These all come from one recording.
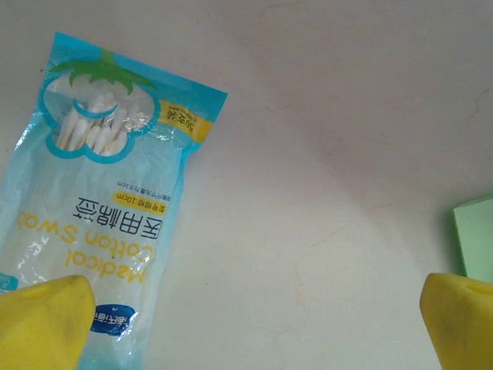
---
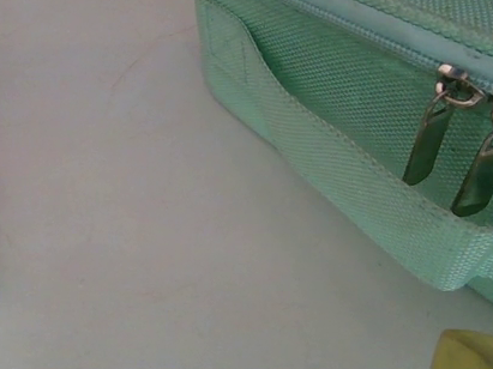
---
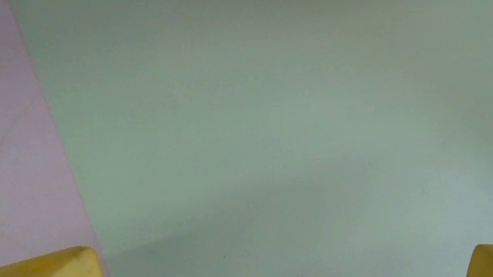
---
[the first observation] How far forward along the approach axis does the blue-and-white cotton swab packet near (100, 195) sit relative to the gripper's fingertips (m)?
0.066

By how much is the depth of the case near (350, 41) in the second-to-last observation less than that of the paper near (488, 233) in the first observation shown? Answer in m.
0.106

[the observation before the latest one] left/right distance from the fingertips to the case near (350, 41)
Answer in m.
right: 0.046

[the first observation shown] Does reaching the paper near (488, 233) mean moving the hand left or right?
right

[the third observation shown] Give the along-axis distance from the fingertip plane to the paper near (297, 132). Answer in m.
0.074

